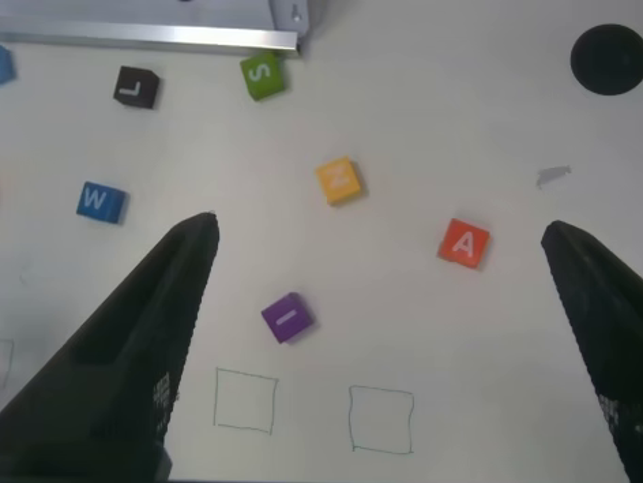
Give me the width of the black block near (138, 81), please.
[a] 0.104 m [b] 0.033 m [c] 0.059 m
b

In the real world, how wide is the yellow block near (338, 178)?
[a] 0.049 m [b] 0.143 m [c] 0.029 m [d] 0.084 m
c

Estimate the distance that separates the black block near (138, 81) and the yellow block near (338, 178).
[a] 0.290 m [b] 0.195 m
b

